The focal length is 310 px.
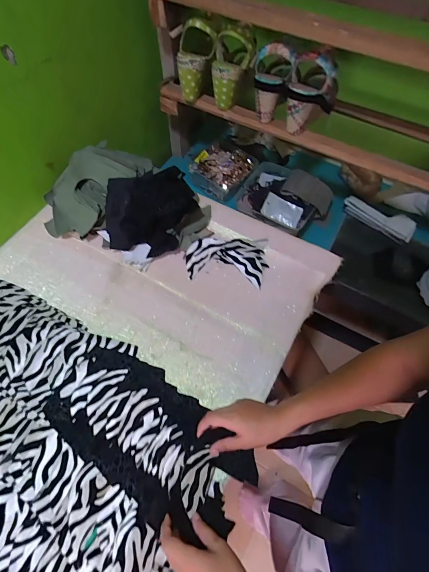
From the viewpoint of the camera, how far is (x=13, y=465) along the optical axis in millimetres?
452

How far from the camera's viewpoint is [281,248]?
25.93 inches

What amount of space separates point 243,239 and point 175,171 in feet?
0.666

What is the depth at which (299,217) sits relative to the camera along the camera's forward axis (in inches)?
31.63

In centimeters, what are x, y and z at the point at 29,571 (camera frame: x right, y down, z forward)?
(-23.5, 36.4, 39.9)

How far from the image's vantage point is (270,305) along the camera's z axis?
61.4cm

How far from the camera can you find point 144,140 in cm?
95.9

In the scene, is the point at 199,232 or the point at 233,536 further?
the point at 233,536

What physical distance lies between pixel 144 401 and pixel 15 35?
2.111 ft

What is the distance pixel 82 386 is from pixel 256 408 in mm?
283

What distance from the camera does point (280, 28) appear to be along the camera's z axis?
553 mm

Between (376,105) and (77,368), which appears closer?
(77,368)

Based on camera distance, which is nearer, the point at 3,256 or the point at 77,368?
the point at 77,368

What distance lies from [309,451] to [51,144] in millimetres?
793

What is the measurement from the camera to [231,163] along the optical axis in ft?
2.900

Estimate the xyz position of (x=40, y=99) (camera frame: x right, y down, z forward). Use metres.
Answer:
(-0.332, -0.356, 0.599)

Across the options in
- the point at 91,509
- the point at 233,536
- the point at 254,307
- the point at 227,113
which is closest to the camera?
the point at 91,509

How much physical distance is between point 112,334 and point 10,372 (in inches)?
6.63

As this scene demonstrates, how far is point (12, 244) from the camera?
65.8cm

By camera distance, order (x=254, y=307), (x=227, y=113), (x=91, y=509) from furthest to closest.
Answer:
(x=227, y=113), (x=254, y=307), (x=91, y=509)

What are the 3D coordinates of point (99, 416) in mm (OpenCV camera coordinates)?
(-181, 205, 493)

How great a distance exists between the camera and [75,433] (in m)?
0.477

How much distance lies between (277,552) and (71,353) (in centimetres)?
60.4
